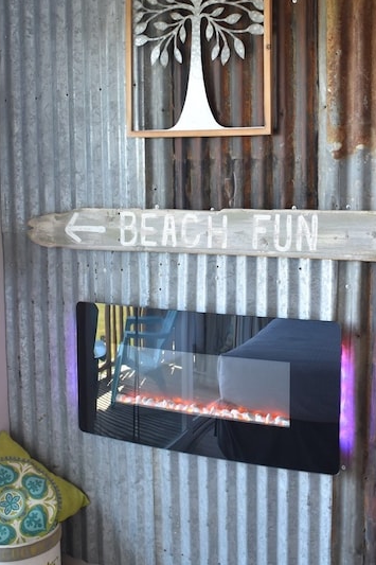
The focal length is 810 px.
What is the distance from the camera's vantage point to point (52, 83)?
2.90 metres

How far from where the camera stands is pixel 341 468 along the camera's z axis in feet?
8.26

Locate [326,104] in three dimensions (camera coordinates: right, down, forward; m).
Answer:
(0.42, -0.54, 2.41)

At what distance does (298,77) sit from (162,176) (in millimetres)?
564

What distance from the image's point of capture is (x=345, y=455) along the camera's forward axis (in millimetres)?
2505

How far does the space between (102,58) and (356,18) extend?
36.1 inches

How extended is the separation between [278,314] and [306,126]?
0.60 metres

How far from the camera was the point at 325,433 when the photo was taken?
8.26 feet

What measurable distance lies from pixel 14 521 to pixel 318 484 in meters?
1.06

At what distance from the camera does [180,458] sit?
281 cm

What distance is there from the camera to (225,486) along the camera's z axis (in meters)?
2.74

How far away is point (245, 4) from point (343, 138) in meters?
0.53

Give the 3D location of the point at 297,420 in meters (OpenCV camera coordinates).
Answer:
(0.34, 0.43, 2.56)

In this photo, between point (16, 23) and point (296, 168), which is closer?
point (296, 168)

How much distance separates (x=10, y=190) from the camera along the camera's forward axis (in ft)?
9.95

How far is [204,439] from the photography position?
273cm

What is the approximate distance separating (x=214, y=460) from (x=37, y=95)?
1443 mm

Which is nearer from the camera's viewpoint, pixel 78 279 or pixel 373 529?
pixel 373 529

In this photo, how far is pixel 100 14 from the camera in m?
2.78

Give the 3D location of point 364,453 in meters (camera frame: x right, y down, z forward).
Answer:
(0.54, 0.52, 2.48)
